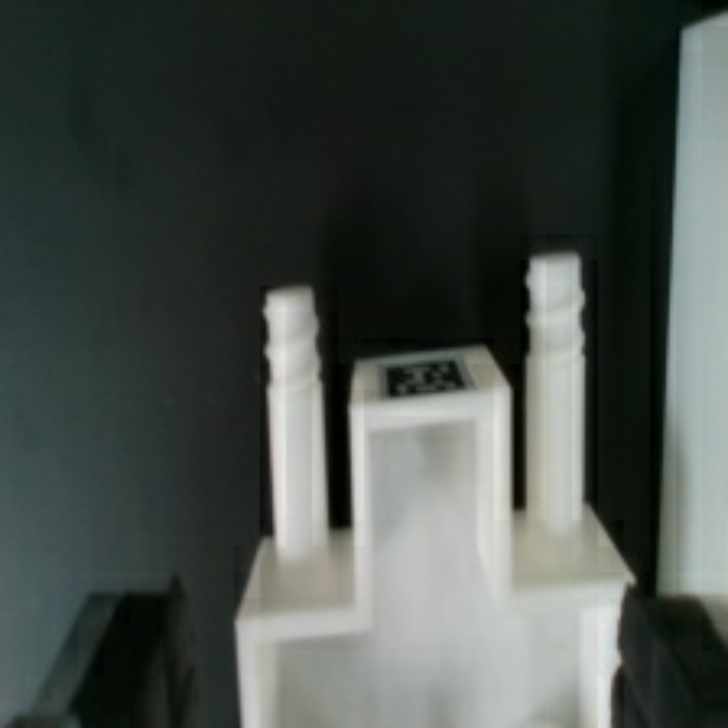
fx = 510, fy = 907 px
Looking at the surface at (502, 424) and the surface at (219, 576), what sits nearer the lens is the surface at (502, 424).
distance from the surface at (492, 63) to the surface at (560, 658) is roughly ten centimetres
The surface at (232, 388) lies at a distance from the surface at (349, 121) of about six centimetres.
The camera's distance to the surface at (492, 63) comes out to fourteen centimetres.
The surface at (232, 388) is at a depth of sixteen centimetres.
